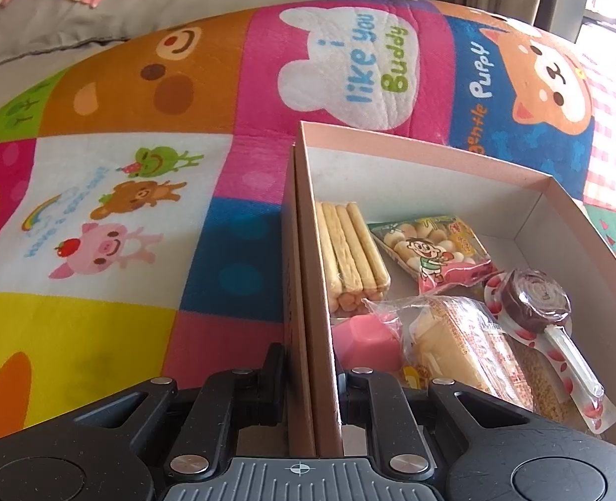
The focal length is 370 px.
For the log: distance between the pink box at column 427, row 157 and pixel column 130, row 110? In millimeters, please. Answer NOT_FOUND if you can't see it. 251
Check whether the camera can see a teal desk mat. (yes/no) no
How far off is pixel column 267, row 217 from whoever took this picture? In millimeters, please. 235
Give a pixel on the cartoon play mat, and its distance along the optical axis in millimeters. Answer NOT_FOUND if you can't see it. column 99, row 187, 266 millimetres
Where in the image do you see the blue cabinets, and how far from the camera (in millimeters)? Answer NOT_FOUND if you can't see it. NOT_FOUND
